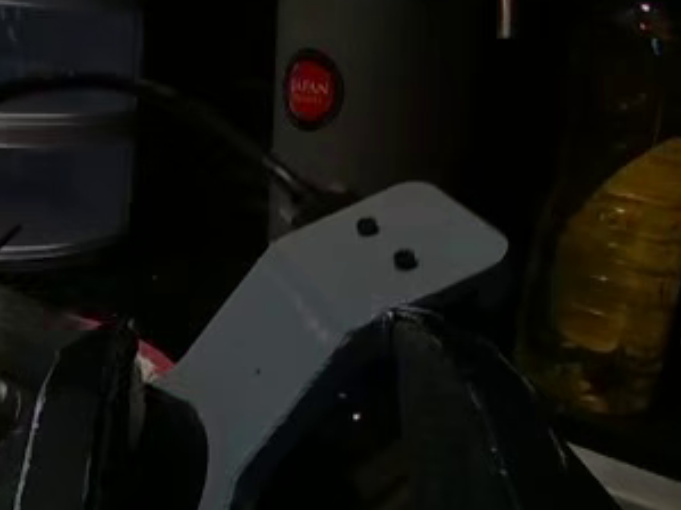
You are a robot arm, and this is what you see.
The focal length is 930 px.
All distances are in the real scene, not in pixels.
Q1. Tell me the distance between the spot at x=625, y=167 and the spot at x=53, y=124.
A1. Approx. 14.7 inches.

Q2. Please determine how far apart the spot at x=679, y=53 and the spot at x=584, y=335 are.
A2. Approx. 6.5 inches.

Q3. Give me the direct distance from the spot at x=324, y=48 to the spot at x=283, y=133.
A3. Approx. 2.4 inches.

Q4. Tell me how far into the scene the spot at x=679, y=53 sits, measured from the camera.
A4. Approx. 19.7 inches.

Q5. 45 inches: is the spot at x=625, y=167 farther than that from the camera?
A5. No.

